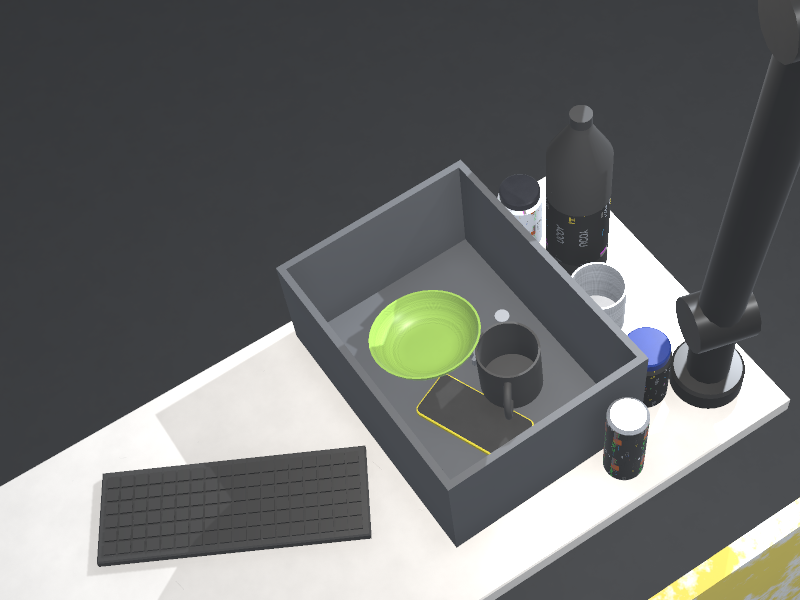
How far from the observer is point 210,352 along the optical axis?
2.884 metres

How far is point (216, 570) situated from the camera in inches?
65.48

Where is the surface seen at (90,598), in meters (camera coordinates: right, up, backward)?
(-0.398, -0.384, -1.658)

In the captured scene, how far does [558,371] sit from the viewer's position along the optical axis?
1.774m

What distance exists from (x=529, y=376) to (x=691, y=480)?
1051 mm

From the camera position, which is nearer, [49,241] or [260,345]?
[260,345]

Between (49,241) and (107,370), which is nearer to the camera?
(107,370)

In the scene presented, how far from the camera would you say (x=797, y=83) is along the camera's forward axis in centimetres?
115.8

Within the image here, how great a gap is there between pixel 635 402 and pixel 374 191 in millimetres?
1593

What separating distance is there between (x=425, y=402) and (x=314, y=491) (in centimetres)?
19.6

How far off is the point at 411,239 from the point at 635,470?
1.486 feet

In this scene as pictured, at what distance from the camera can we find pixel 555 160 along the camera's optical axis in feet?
5.481

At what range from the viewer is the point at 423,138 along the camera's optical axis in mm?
3171

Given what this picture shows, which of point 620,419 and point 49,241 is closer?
point 620,419

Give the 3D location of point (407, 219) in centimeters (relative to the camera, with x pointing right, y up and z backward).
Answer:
(1.0, 11.2, -179.1)

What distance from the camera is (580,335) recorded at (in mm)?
1712

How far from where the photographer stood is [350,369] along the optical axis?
5.359 feet
